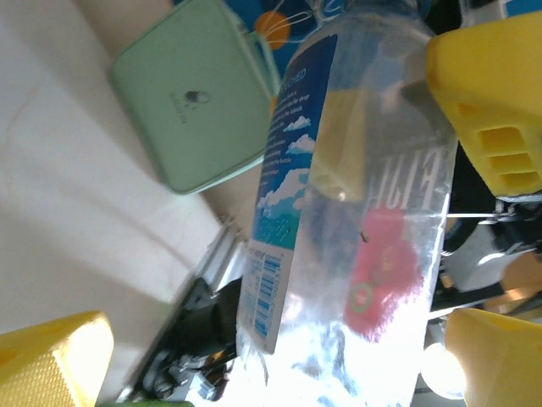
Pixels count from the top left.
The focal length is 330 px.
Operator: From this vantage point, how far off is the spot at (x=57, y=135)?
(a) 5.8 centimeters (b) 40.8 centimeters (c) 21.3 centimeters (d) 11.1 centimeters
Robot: (b)
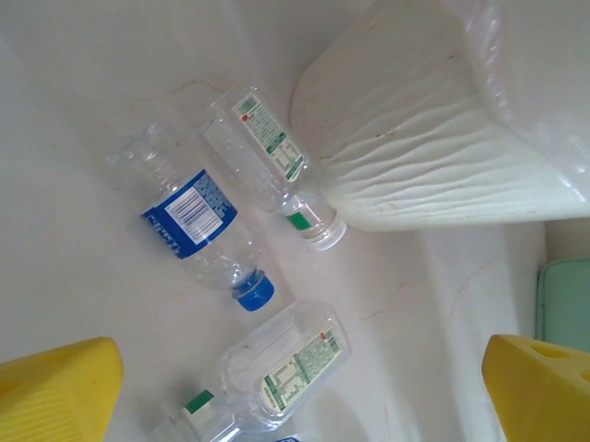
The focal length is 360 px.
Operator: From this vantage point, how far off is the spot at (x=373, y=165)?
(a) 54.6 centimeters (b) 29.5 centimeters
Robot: (b)
